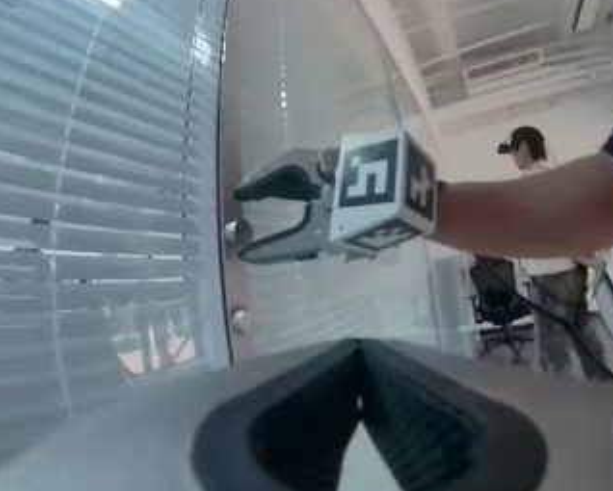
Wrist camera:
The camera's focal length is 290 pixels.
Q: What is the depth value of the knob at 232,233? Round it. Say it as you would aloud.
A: Thirty-five centimetres.
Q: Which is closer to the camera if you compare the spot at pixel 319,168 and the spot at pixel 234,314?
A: The spot at pixel 319,168.
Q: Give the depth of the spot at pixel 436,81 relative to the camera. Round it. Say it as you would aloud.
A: Two hundred seventy-one centimetres.
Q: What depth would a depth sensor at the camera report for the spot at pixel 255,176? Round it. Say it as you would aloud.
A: Thirty-one centimetres.
